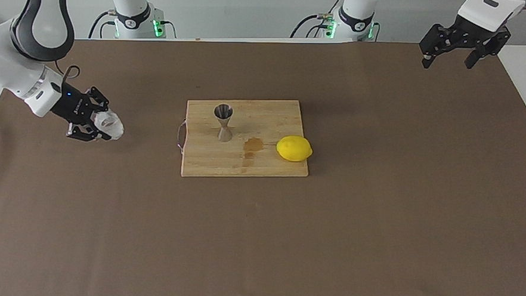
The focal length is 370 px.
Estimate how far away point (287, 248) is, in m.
0.849
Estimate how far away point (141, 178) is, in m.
0.951
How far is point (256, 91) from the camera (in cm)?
112.9
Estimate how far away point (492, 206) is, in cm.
92.0
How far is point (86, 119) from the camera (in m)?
0.872
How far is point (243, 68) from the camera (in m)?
1.180
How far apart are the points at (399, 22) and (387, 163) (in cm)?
128.9
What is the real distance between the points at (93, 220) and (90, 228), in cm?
2.0
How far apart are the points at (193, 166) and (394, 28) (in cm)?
158.7
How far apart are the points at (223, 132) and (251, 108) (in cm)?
12.6
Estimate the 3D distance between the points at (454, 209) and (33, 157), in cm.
109.6
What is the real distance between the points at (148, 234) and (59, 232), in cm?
21.0
